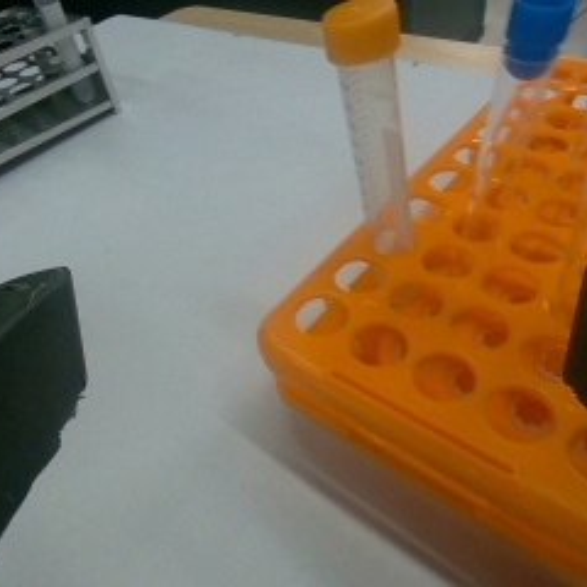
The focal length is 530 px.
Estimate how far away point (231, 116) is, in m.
0.40
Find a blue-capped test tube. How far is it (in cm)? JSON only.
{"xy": [514, 77], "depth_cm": 14.6}
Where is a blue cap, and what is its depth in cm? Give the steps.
Pixel: (531, 42)
Edges: (506, 31), (562, 42)
Size in pixels = √((562 − 506)² + (42 − 31)²) = 57 px
True size ≈ 1.4 cm
Distance from the camera = focal length × true size ÷ size in pixels = 530 × 1.4 ÷ 57 = 13.0 cm
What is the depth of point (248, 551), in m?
0.17
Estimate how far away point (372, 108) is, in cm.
15.9
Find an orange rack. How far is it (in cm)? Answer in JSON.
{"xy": [414, 341], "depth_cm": 16.4}
